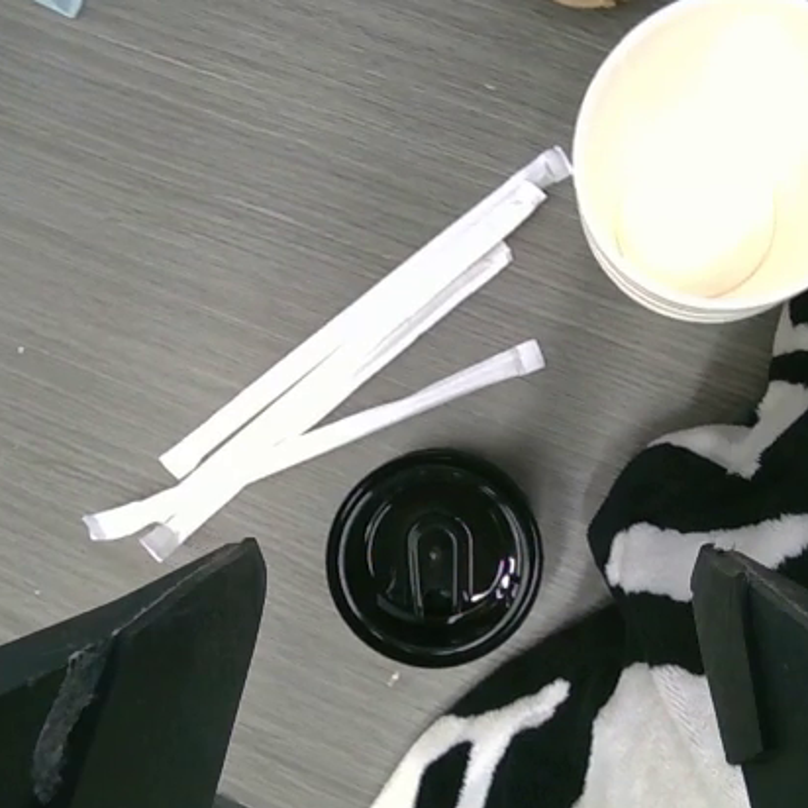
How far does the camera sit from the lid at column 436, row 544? The camera is 33.2 cm from the lid at column 436, row 544.
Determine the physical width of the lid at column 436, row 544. Roughly 8.8 cm.
